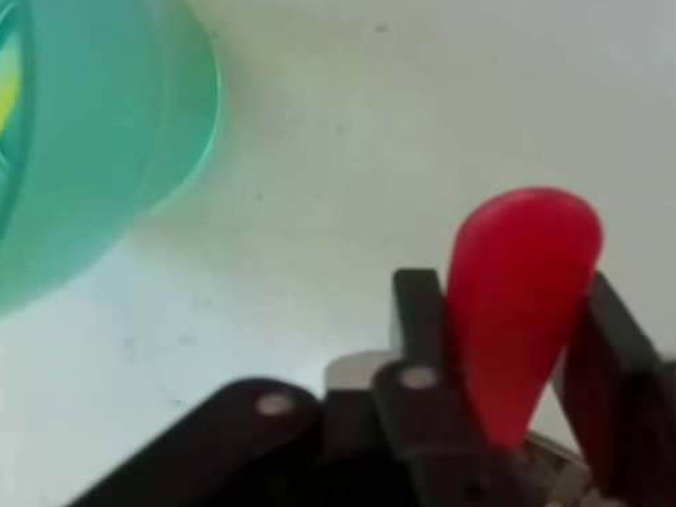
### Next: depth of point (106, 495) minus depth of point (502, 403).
-7 cm

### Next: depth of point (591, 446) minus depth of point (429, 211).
-9 cm

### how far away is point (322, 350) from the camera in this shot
25 cm

